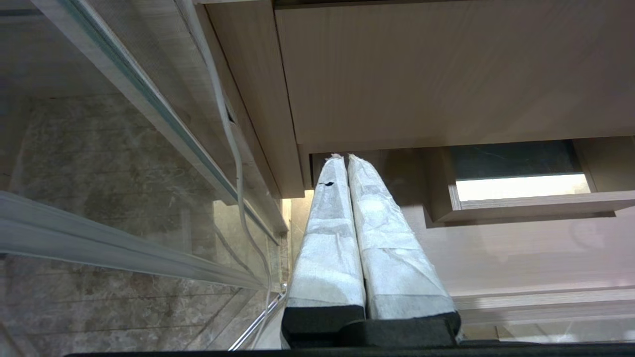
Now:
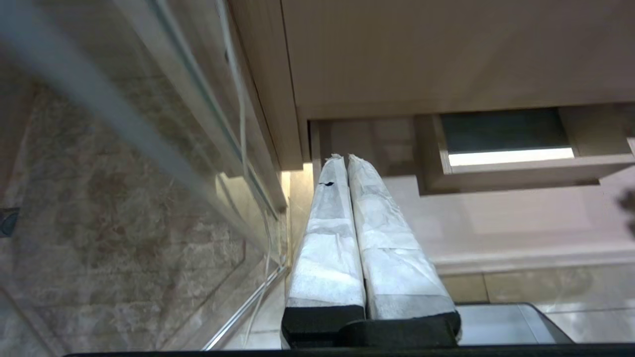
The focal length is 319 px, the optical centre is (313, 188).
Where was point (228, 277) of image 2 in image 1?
[227, 304]
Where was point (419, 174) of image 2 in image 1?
[426, 205]
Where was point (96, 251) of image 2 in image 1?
[91, 275]
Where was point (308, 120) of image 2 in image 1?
[310, 154]
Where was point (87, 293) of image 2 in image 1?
[81, 320]
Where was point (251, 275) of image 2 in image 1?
[251, 303]
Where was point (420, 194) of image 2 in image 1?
[427, 226]
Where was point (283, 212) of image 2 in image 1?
[283, 236]
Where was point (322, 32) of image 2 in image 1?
[327, 79]
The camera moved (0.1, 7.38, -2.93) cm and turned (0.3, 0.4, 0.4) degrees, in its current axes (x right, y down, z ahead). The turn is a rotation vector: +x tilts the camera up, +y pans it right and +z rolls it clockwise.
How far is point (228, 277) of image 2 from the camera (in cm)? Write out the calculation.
Same point in image 1: (227, 304)
Lens distortion: small
With the camera's turn undone = (227, 304) rotated by (-0.3, -0.4, -0.4) degrees = (225, 307)
Disparity in y = 307 − 277 = 30 px
Pixels from centre = 307 − 188 = 119 px
Depth = (focal length × move down − pixels from centre × move ahead) ÷ disparity = (319 × 7.38 − 119 × (-2.93)) ÷ 30 = (2354.22 − (-348.67)) ÷ 30 = 2702.89 ÷ 30 = 90.1 cm
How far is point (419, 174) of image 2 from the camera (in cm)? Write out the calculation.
Same point in image 1: (426, 205)
Lens distortion: small
With the camera's turn undone = (426, 205) rotated by (-0.3, -0.4, -0.4) degrees = (424, 206)
Disparity in y = 206 − 174 = 32 px
Pixels from centre = 206 − 188 = 18 px
Depth = (focal length × move down − pixels from centre × move ahead) ÷ disparity = (319 × 7.38 − 18 × (-2.93)) ÷ 32 = (2354.22 − (-52.74)) ÷ 32 = 2406.96 ÷ 32 = 75.2 cm
